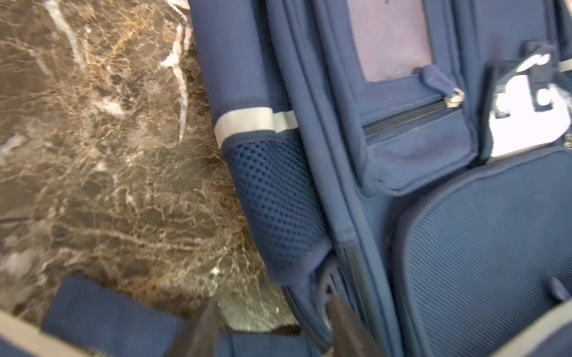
<question>Estimate the true distance between the point at x=404, y=194 and the point at x=477, y=194. (in centimetres)</question>
<answer>6.0 cm</answer>
<question>Tell me the distance between the camera and the point at x=404, y=194. (in centimetres)</question>
<answer>16.0 cm</answer>
<question>How far back from the lens is the loose navy strap at x=108, y=313 (centimetres)?</question>
<answer>11.7 cm</answer>
<question>Say the depth of the point at x=430, y=32. (in centimetres)</question>
<answer>17.9 cm</answer>
